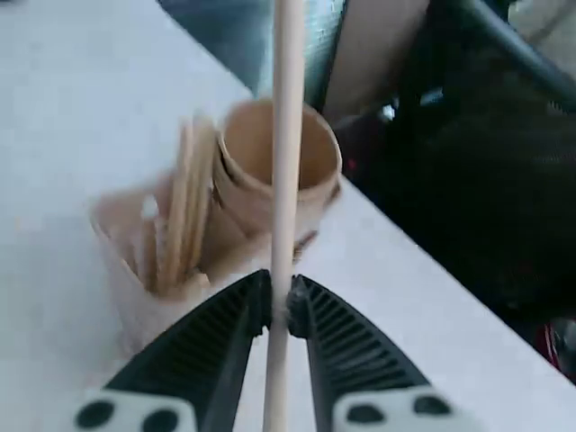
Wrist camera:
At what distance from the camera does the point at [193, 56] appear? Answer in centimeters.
50.0 cm

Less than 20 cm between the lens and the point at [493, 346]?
no

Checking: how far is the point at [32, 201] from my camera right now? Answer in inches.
13.9 in

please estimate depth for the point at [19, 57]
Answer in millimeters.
426 mm

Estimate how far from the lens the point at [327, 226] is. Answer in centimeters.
42.6 cm

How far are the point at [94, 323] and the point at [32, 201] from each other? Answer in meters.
0.125 m

